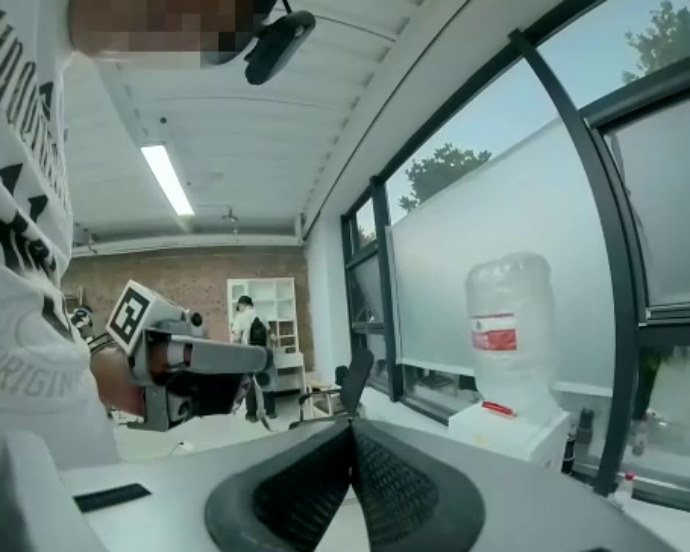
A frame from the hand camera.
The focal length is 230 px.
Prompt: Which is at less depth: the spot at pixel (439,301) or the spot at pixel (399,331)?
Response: the spot at pixel (439,301)

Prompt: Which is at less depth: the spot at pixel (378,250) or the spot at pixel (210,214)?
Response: the spot at pixel (378,250)

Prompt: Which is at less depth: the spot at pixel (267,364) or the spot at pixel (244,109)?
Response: the spot at pixel (267,364)

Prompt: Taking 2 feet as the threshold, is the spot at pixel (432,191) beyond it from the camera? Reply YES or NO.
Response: YES

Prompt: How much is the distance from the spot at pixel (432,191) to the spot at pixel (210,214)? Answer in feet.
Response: 10.2 feet

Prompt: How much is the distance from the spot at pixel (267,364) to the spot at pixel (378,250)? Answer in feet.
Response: 6.8 feet

